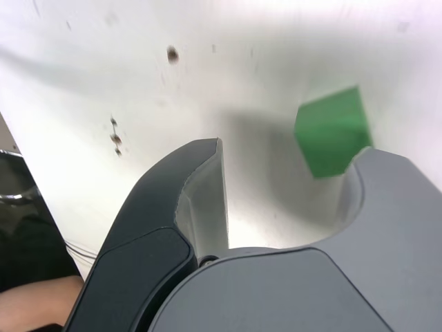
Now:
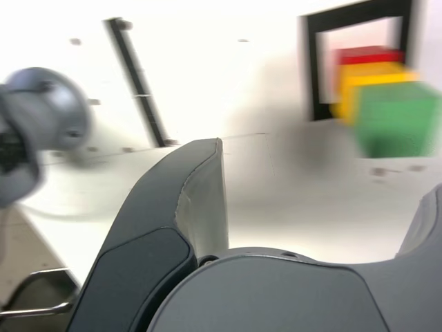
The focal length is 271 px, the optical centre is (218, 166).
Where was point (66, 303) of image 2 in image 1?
[21, 195]
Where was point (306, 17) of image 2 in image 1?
out of view
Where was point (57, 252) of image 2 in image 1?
[10, 124]
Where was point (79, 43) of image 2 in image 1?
out of view
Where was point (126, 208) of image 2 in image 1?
on the gripper
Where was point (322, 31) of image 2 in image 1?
out of view
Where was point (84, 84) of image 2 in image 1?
out of view
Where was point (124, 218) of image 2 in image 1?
on the gripper
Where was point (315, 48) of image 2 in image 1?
out of view
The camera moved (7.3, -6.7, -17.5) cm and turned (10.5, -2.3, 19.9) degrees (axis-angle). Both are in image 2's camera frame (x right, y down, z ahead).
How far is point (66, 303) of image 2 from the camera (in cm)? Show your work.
Same point in image 1: (21, 195)
Lens distortion: small
With the camera's turn undone = (21, 195) rotated by (-10.5, 2.3, -19.9) degrees = (57, 311)
Shift in x = 57 − 66 = -9 px, too small to triangulate
Depth by eye ≈ 88.5 cm
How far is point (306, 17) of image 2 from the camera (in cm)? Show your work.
Same point in image 1: out of view, so can't triangulate
Depth by eye ≈ 24.7 cm
